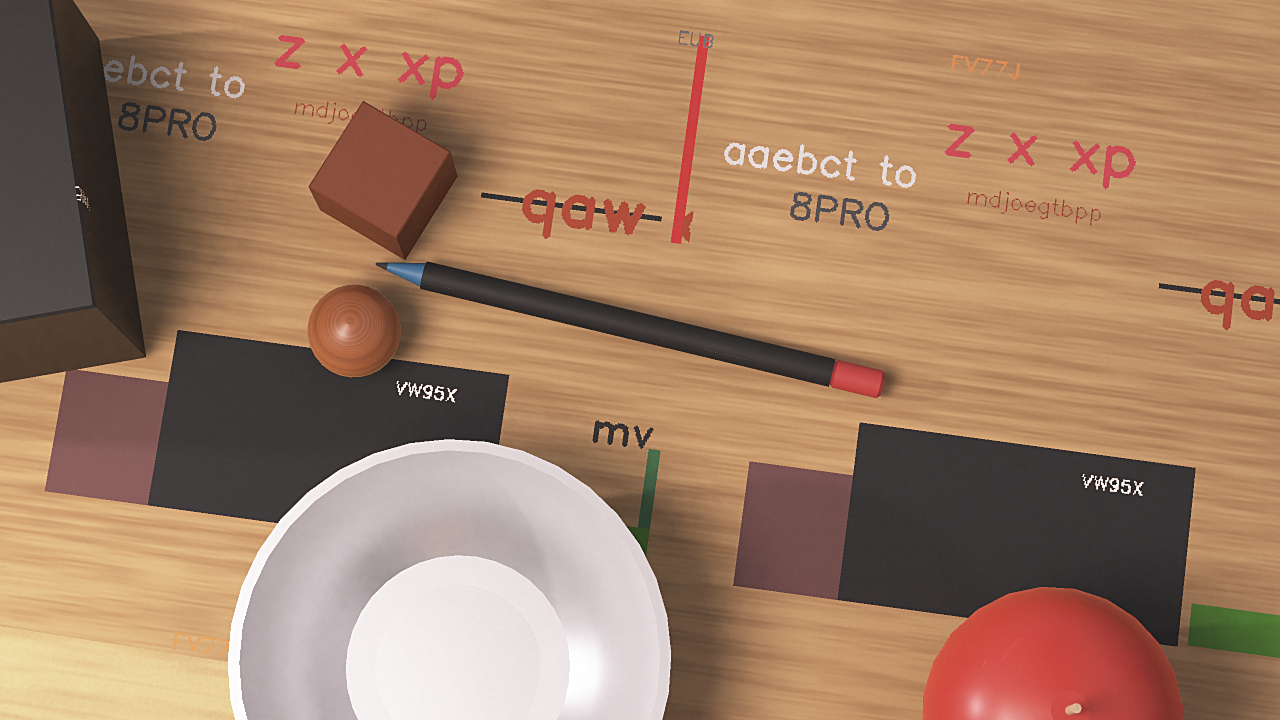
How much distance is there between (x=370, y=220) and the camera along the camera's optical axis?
75.1 centimetres

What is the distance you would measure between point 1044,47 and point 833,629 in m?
0.18

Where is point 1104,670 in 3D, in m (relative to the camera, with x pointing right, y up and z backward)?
(0.119, -0.080, -0.695)

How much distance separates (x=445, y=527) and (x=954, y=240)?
16.7 centimetres

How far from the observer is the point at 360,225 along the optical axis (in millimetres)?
764

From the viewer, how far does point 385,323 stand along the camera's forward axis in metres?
0.75

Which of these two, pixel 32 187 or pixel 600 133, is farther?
pixel 600 133

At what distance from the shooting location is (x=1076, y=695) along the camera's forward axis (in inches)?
27.26

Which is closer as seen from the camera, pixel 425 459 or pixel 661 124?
pixel 425 459

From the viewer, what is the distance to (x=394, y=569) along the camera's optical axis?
29.79 inches

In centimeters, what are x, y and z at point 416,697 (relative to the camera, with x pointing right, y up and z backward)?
(-6.2, -9.4, -75.1)

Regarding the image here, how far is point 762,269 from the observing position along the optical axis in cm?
77.7

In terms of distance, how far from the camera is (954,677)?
708 mm

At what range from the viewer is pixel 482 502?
2.458 feet

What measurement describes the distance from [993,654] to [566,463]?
13.8 centimetres

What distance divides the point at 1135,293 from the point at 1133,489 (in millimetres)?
57

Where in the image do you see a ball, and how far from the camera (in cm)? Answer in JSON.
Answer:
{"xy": [354, 330], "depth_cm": 74.8}
